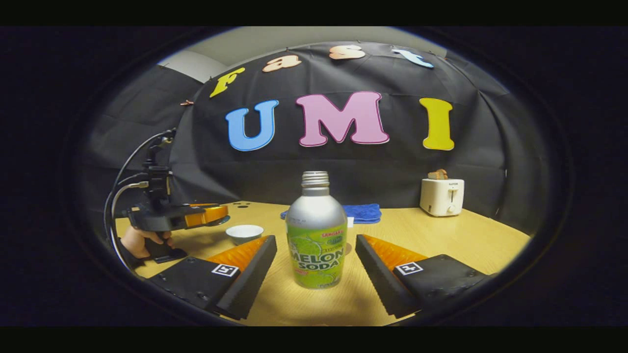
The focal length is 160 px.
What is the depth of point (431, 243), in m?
0.238
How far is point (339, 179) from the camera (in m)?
0.601
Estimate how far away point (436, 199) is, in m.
0.381
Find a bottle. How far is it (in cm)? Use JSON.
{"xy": [316, 239], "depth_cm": 12.8}
